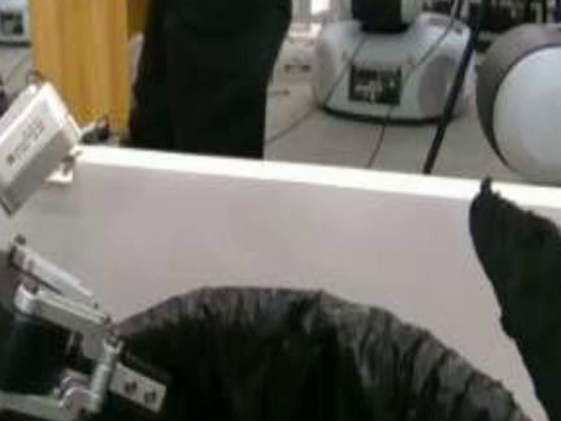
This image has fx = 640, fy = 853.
Is the camera closer to point (251, 413) than to point (377, 247)?
a: No b: Yes
b
Which of these is closer to the viewer: point (57, 68) or point (248, 263)?
a: point (57, 68) b: point (248, 263)
b
What's the length of the vector from point (391, 251) to point (377, 247) in millimeters?
9 mm
i need the depth for point (243, 268)
a: 214 mm b: 454 mm
b
For the log: distance between point (57, 68) and point (251, 413)?
a: 969 mm b: 2064 mm
b
Please report the distance between the lens and point (370, 194).
a: 104 mm b: 210 mm c: 424 mm d: 859 mm
c
